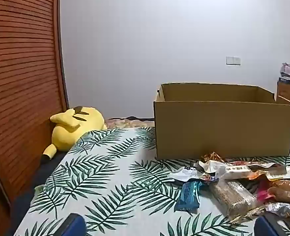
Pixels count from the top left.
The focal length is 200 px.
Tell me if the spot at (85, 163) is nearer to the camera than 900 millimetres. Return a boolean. True
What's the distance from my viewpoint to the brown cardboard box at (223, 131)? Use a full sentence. The brown cardboard box at (223, 131) is at a depth of 15 inches.
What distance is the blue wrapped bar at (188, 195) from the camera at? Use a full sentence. The camera is separated from the blue wrapped bar at (188, 195) by 11 inches.
